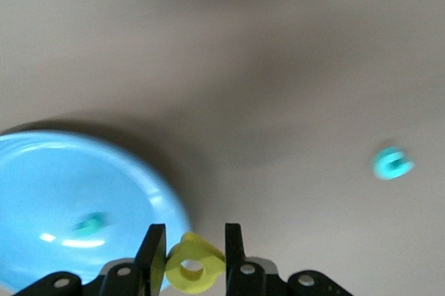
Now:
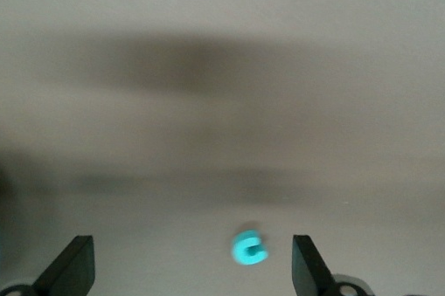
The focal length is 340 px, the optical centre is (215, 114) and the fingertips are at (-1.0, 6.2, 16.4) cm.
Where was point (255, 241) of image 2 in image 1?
[396, 156]
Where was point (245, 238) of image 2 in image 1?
[385, 156]
